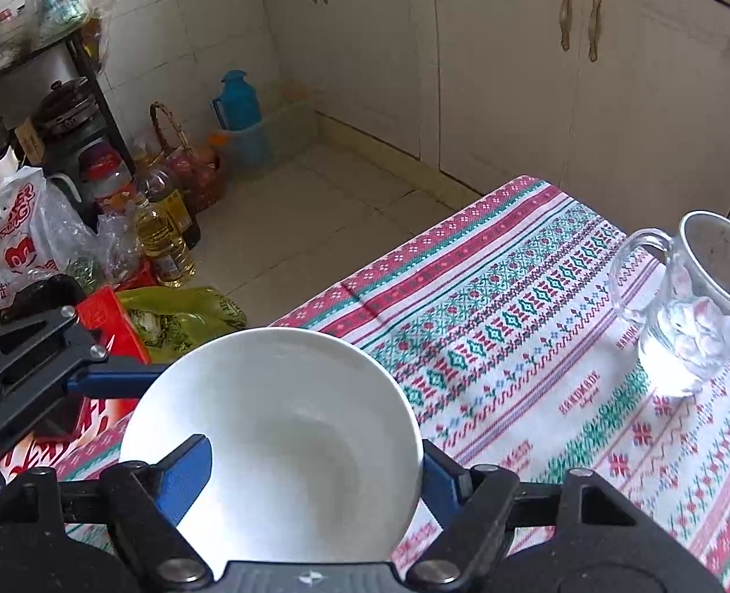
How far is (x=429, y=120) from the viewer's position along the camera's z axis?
111.8 cm

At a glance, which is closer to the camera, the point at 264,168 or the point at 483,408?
the point at 483,408

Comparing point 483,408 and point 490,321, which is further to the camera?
point 490,321

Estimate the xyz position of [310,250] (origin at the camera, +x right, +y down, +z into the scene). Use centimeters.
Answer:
(-14.8, -12.7, 117.7)

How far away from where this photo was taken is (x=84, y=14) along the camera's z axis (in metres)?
0.692

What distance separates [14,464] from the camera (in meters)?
0.343

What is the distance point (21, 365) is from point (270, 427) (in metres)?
0.106

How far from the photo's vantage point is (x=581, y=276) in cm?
30.4

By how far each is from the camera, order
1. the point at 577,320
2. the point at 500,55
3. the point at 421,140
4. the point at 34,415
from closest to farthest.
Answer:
the point at 34,415 < the point at 577,320 < the point at 500,55 < the point at 421,140

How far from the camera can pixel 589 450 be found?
0.699ft

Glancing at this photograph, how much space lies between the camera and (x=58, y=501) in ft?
0.208

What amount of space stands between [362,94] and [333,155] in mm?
294

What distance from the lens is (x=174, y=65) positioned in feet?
4.132

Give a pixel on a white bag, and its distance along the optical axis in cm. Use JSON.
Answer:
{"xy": [18, 238], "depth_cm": 83.9}

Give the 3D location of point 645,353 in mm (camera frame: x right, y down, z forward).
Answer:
(189, 32, 243)

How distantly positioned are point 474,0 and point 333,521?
0.987m

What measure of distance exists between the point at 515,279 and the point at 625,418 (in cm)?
12.5

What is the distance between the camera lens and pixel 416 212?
125.0 cm
